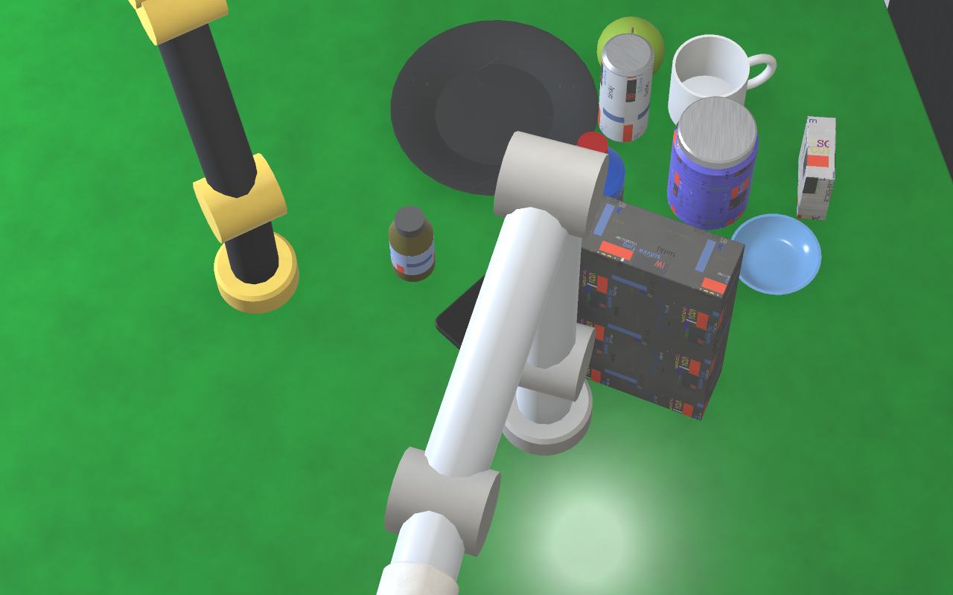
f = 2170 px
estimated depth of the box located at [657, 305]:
199 centimeters
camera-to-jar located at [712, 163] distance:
215 centimeters
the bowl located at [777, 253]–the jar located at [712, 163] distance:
15 centimeters
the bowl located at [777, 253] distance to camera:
224 centimeters
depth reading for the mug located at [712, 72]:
234 centimeters
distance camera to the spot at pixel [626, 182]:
229 centimeters
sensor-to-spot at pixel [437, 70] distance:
235 centimeters
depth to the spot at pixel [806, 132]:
223 centimeters
